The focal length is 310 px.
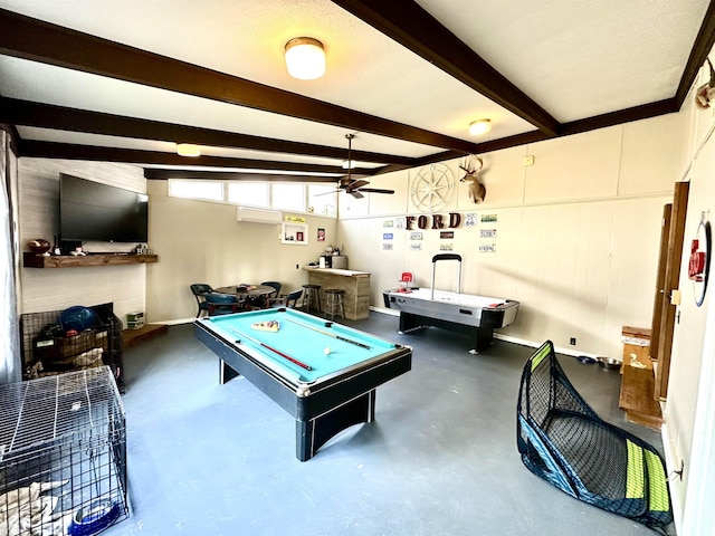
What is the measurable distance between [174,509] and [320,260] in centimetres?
621

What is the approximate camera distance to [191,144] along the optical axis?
369 cm

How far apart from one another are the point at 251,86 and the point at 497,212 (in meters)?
4.33

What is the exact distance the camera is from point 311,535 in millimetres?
1697

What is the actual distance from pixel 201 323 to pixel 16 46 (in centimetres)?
242

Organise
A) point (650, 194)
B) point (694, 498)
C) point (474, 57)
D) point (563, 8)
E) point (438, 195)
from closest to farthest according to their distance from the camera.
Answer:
point (694, 498) → point (563, 8) → point (474, 57) → point (650, 194) → point (438, 195)

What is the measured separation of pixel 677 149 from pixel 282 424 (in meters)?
5.44

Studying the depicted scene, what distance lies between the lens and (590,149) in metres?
4.34

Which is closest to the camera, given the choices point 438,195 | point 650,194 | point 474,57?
point 474,57

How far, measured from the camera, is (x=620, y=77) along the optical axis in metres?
3.11

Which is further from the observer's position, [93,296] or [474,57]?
[93,296]

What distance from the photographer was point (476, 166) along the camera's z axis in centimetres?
554

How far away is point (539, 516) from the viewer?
185 cm

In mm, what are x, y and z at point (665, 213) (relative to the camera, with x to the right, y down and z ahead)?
(3676, -647, 3650)

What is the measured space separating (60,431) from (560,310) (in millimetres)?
5749

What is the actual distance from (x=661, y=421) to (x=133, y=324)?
6974 millimetres

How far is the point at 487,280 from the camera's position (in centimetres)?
552

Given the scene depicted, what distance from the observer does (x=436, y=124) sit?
13.7 feet

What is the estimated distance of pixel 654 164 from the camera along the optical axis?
389 centimetres

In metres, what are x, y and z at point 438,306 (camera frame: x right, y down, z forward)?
(1.29, 0.62, 4.88)

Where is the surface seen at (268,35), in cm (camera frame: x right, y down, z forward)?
(-63, -166, 217)

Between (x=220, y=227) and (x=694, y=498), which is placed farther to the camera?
(x=220, y=227)

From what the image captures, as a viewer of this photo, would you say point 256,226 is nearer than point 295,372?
No
